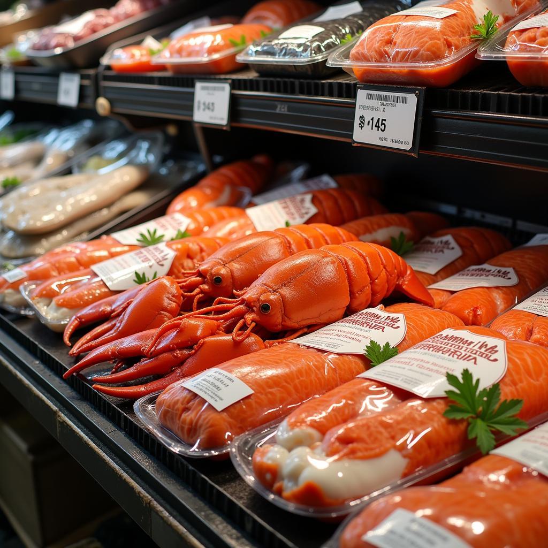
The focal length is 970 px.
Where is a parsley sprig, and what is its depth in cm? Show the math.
Pixel: (482, 410)
Edge pixels: (447, 377), (514, 435)
Span in the image = sqrt((514 - 447)^2 + (435 - 377)^2) = 89 px
Physical span ≈ 7.0 cm
Distance from the camera = focal length * physical span / span in the image = 970 * 7.0 / 89 = 76.3 cm
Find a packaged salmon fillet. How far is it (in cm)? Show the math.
Pixel: (210, 49)
Edge pixels: (153, 62), (271, 30)
Span in the image = sqrt((271 - 153)^2 + (62 - 30)^2) = 122 px
Physical span ≈ 16.0 cm
Distance from the camera = focal length * physical span / span in the image = 970 * 16.0 / 122 = 127.2 cm
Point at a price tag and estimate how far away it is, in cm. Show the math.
Pixel: (388, 117)
Edge pixels: (356, 107), (419, 127)
Span in the image = sqrt((419 - 356)^2 + (127 - 107)^2) = 66 px
Physical span ≈ 6.6 cm
Distance from the camera = focal length * physical span / span in the image = 970 * 6.6 / 66 = 97.0 cm
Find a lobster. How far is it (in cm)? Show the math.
Pixel: (226, 268)
Edge pixels: (63, 338), (340, 228)
Span in the image = sqrt((340 - 63)^2 + (338 - 228)^2) = 298 px
Physical span ≈ 32.0 cm
Distance from the camera = focal length * physical span / span in the image = 970 * 32.0 / 298 = 104.2 cm
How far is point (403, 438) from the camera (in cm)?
75.5
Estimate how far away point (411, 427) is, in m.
0.761
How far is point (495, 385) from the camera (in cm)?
77.0
